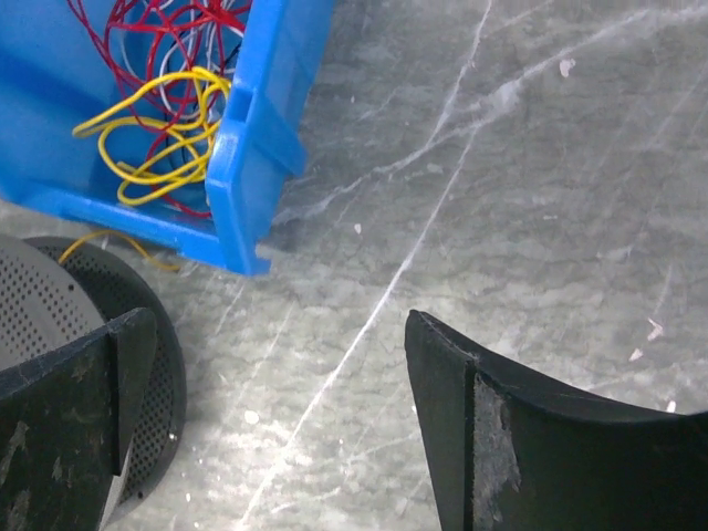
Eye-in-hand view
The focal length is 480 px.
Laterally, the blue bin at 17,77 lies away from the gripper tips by 13.5 centimetres to the left.
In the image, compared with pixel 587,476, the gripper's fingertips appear higher.
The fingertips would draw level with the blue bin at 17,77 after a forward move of 14.1 centimetres.
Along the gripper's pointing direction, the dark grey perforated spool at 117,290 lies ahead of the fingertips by 9.9 centimetres.
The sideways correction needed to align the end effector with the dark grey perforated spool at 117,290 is 10.8 centimetres to the left.
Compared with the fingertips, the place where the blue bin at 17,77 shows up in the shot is higher.
